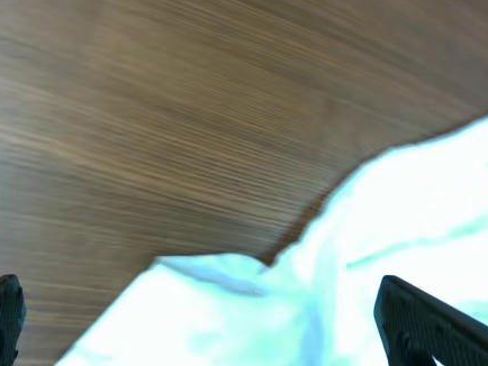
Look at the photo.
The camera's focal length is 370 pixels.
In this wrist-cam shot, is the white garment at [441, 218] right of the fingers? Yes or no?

Yes

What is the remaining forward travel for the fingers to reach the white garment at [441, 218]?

Counting only the direction the gripper points, the white garment at [441, 218] is ahead of the jaw tips by 168 millimeters.

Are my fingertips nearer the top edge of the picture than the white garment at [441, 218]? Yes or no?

No.

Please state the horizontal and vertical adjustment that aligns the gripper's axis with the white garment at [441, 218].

In the end effector's frame, pointing the fingers straight at the white garment at [441, 218] calls for a shift of 189 millimeters right and 91 millimeters down.

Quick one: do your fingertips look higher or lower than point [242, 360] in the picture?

The fingertips are higher in the picture.

